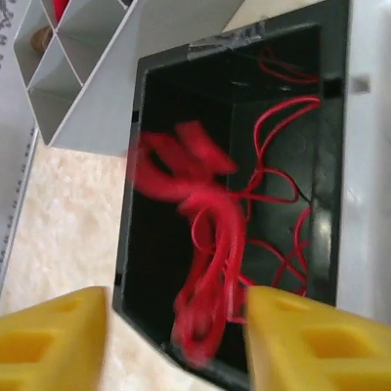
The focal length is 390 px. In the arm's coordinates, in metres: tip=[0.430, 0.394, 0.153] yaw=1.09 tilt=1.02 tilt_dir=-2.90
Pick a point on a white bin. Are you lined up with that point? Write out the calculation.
White bin: at (390, 118)
Where the gripper would land if it went straight down: (302, 290)
Offset right in the image ~ 0.034 m
Offset up in the image ~ 0.055 m
Image right, in the arm's axes = (cos(yaw), sin(yaw)) = (cos(1.09), sin(1.09)) = (0.462, 0.887)
Image up, in the arm's axes = (-sin(yaw), cos(yaw)) = (-0.887, 0.462)
Move = offset right * image right + offset up * image up = 0.034 * (0.462, 0.887) + 0.055 * (-0.887, 0.462) = (-0.033, 0.056) m
Target = tip + move = (0.430, 0.394) + (-0.033, 0.056) = (0.397, 0.450) m
Distance to move = sqrt((-0.033)**2 + 0.056**2) = 0.065 m
Lined up (within 0.02 m)? 0.065 >= 0.02, so no
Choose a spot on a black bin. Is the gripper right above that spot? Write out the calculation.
Black bin: at (156, 215)
Where the gripper would land if it went straight down: (302, 290)
Offset right in the image ~ -0.095 m
Offset up in the image ~ 0.034 m
Image right, in the arm's axes = (cos(yaw), sin(yaw)) = (cos(1.09), sin(1.09)) = (0.462, 0.887)
Image up, in the arm's axes = (-sin(yaw), cos(yaw)) = (-0.887, 0.462)
Move = offset right * image right + offset up * image up = -0.095 * (0.462, 0.887) + 0.034 * (-0.887, 0.462) = (-0.074, -0.069) m
Target = tip + move = (0.430, 0.394) + (-0.074, -0.069) = (0.356, 0.325) m
Distance to move = sqrt((-0.074)**2 + (-0.069)**2) = 0.101 m
Lined up (within 0.02 m)? 0.101 >= 0.02, so no
